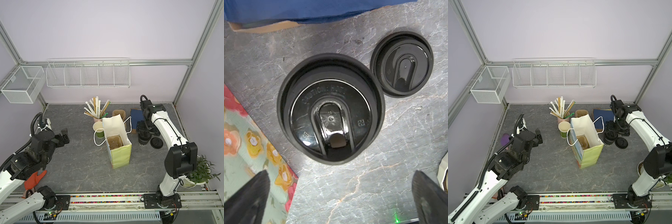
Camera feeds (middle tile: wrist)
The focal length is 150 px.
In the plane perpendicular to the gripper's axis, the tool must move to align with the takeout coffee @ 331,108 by 0.5 cm to the left and 2.6 cm up.
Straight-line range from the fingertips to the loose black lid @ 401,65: 16.8 cm.
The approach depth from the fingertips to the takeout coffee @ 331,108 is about 3.6 cm.
